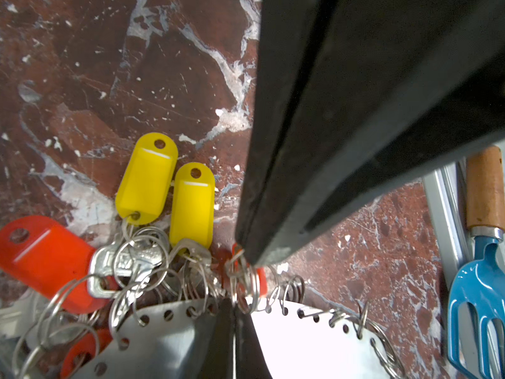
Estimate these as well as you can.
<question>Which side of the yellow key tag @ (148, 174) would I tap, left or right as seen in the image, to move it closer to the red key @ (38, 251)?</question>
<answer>Right.</answer>
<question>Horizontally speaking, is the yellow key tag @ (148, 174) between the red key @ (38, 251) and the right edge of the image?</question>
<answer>Yes.</answer>
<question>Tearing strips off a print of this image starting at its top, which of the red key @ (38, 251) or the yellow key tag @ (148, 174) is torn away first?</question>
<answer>The yellow key tag.</answer>
